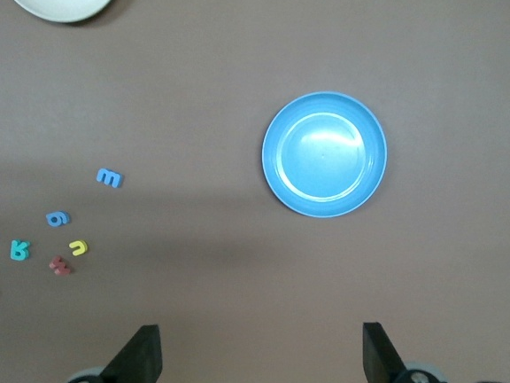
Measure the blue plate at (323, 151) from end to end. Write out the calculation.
Actual span ≈ 19.5 cm
Edge pixels: (324, 92), (324, 216)
Span in pixels = 216 - 92 = 124 px
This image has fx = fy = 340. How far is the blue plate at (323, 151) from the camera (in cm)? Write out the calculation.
Distance from the camera = focal length · actual span / span in pixels = 340 · 19.5 / 124 = 53.5 cm
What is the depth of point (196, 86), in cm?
54.8
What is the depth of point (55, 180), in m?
0.57
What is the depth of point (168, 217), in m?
0.58
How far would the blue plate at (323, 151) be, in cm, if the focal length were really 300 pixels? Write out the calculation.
Distance from the camera = focal length · actual span / span in pixels = 300 · 19.5 / 124 = 47.2 cm
